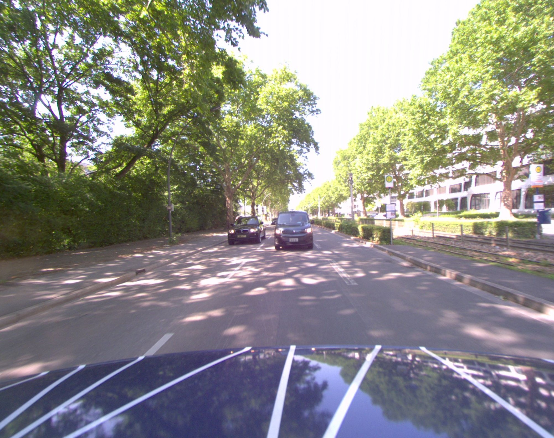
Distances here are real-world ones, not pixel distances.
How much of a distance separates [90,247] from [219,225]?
23494 mm

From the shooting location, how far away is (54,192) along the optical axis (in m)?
12.2

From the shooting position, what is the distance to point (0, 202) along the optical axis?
9.44 m

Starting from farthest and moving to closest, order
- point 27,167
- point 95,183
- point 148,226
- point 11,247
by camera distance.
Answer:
point 148,226 → point 95,183 → point 27,167 → point 11,247

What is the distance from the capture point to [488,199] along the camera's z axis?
42.5 metres

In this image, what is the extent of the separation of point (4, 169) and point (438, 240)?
19.5m

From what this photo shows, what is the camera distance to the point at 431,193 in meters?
70.9

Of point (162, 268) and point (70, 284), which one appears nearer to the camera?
point (70, 284)

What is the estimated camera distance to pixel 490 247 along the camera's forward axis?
34.9 ft

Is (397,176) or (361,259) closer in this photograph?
(361,259)

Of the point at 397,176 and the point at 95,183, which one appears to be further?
the point at 397,176

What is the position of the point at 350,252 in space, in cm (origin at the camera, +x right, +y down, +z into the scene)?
(324, 147, 1077)

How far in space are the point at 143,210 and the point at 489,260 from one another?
19299 millimetres

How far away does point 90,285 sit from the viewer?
692 centimetres

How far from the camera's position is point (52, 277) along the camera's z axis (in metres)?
7.80

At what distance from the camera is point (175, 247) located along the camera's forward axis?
48.4 feet

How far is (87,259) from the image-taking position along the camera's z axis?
11254mm

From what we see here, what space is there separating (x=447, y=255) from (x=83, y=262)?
14.3 meters

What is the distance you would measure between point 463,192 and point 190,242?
6387cm

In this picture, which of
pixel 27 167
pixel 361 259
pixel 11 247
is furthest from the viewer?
pixel 27 167

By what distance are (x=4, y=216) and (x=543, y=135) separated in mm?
37387

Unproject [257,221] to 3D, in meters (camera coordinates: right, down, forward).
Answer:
(-1.23, 0.15, 16.78)

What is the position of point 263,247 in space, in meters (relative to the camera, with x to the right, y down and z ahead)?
(-0.71, 1.58, 14.15)
